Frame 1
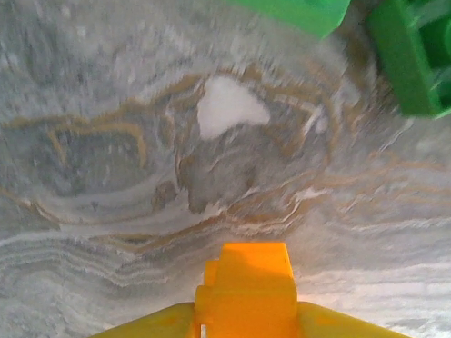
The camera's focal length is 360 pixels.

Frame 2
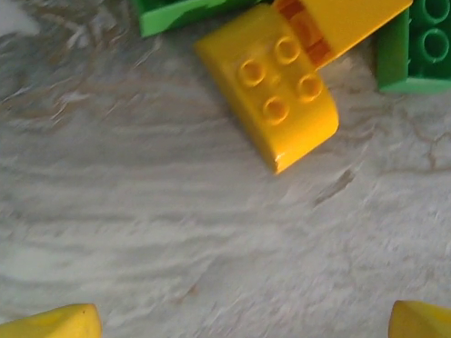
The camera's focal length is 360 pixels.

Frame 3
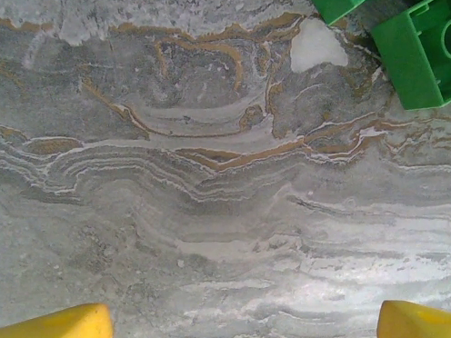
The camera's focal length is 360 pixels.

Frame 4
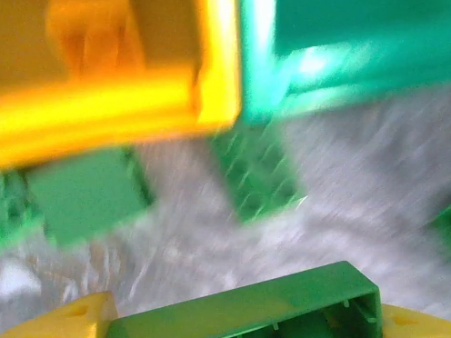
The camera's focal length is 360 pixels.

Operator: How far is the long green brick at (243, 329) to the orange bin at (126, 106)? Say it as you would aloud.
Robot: ninety-five millimetres
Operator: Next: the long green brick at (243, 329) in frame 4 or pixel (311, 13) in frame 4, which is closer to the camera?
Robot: the long green brick at (243, 329) in frame 4
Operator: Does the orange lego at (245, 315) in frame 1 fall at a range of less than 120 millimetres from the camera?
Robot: yes
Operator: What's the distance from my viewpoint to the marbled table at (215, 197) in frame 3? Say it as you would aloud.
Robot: one hundred twenty-five millimetres
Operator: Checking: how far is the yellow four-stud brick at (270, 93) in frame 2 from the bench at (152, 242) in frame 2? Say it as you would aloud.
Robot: seventy-six millimetres
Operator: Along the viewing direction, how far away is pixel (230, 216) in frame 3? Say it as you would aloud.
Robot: one hundred twenty-seven millimetres
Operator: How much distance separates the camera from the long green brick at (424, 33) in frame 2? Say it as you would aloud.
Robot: one hundred forty-four millimetres
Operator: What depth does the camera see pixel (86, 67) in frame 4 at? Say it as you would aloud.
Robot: one hundred fifty millimetres
